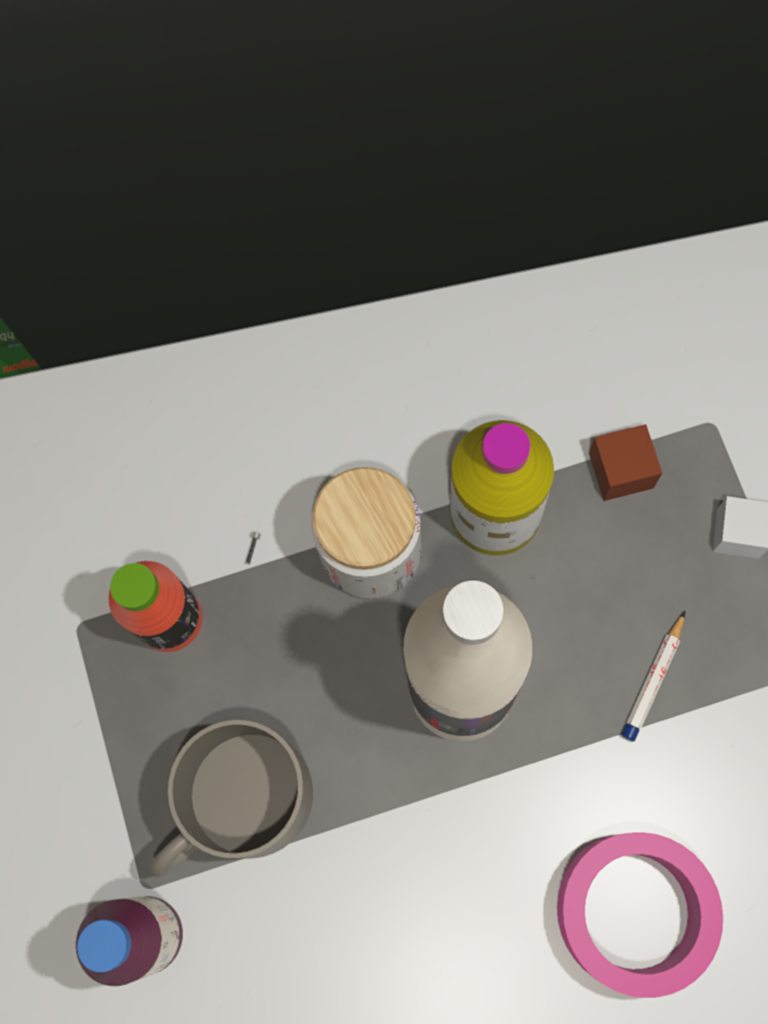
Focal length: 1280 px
Edge to edge, the roll of tape spans 108 mm.
Straight-line distance, the bottle located at (x=466, y=660) to the pencil located at (x=653, y=682): 268 mm.
